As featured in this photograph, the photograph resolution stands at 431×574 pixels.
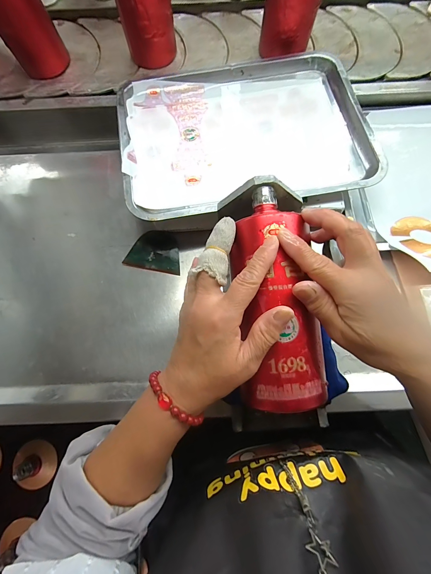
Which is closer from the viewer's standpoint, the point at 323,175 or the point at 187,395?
the point at 187,395

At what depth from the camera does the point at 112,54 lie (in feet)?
1.56

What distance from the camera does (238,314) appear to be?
213 mm

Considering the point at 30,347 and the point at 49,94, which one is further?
the point at 30,347

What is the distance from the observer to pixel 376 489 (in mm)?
194

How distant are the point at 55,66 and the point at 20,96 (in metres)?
0.08

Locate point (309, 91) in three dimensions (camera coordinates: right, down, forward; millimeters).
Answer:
(148, -308, 415)

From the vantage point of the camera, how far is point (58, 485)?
0.762ft

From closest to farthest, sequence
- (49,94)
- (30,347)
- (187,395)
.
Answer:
(187,395), (49,94), (30,347)

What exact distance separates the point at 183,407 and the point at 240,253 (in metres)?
0.15

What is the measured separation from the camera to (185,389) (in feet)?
0.72

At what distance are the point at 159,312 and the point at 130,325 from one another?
43 millimetres

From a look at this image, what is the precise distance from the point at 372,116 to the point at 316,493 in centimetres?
54.2

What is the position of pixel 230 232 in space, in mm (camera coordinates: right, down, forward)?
(13, -50, 239)

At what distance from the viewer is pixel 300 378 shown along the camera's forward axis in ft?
0.73

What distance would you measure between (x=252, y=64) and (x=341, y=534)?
58.9cm

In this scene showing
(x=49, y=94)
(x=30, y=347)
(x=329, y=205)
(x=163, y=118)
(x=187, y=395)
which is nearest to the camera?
(x=187, y=395)

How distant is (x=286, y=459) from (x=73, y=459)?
201mm

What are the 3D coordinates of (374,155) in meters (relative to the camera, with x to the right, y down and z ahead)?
(0.214, -0.176, 0.354)

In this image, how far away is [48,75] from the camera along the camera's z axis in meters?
0.46

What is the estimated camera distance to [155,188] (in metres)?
0.36

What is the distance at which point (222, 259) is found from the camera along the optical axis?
0.756 feet
